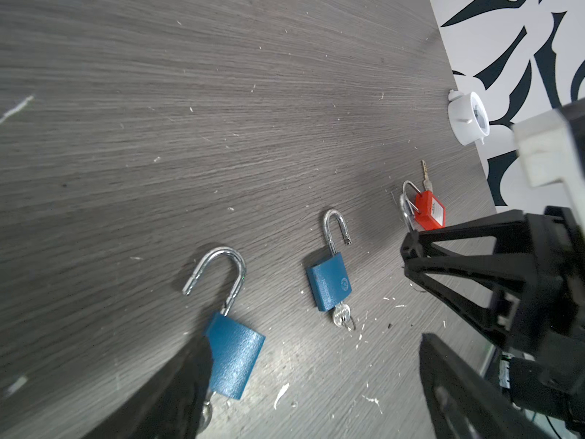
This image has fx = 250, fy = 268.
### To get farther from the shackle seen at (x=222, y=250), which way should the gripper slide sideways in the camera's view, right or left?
Right

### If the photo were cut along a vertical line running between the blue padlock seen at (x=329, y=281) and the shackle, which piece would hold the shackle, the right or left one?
Left

